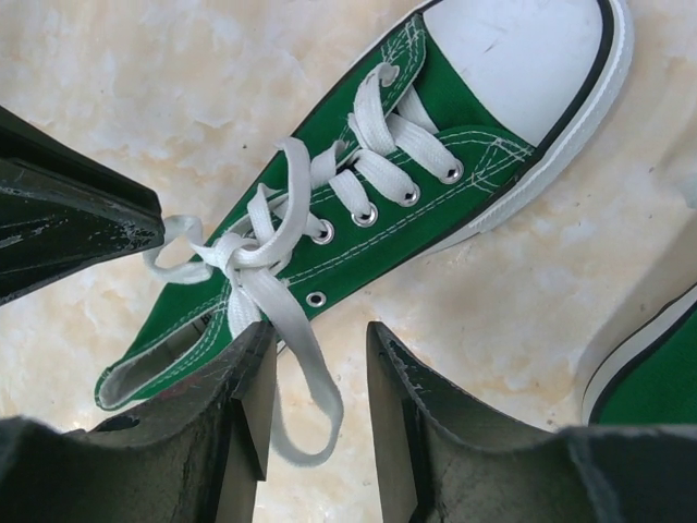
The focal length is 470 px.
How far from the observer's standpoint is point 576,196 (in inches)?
7.80

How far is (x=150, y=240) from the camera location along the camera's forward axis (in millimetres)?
185

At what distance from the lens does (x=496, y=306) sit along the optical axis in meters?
0.21

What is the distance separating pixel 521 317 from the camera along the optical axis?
20.9 centimetres

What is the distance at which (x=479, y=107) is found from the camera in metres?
0.17

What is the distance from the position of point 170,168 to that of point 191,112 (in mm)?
35

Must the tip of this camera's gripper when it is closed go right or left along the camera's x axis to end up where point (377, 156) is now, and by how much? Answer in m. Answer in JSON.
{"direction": "right", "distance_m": 0.020}

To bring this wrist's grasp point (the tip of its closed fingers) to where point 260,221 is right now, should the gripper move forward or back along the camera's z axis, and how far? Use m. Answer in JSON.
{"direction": "forward", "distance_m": 0.024}

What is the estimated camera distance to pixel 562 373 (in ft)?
0.67

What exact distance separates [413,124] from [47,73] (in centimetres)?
28.2

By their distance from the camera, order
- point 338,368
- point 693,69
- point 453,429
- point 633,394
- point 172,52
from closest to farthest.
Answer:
1. point 453,429
2. point 633,394
3. point 693,69
4. point 338,368
5. point 172,52

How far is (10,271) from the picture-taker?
0.551 ft

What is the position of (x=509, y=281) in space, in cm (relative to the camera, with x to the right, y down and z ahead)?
(7.1, 0.9, 21.0)

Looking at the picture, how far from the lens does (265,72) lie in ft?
0.82

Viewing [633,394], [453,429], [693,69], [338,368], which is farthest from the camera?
[338,368]

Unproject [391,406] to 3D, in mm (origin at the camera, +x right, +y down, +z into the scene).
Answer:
(8, 29, 94)

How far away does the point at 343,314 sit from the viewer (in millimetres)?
241

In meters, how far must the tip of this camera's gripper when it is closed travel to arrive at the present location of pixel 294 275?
0.04

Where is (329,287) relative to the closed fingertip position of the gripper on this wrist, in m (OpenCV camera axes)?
(0.002, -0.011, 0.045)

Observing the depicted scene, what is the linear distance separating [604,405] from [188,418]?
6.13 inches

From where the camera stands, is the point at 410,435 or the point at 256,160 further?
the point at 256,160

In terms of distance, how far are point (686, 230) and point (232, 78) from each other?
226mm

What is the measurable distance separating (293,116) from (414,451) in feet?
0.68

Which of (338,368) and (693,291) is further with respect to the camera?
(338,368)

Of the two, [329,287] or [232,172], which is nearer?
[329,287]

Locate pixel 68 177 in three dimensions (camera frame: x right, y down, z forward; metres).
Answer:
(-0.099, -0.030, 0.162)

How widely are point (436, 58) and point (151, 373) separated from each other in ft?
0.58
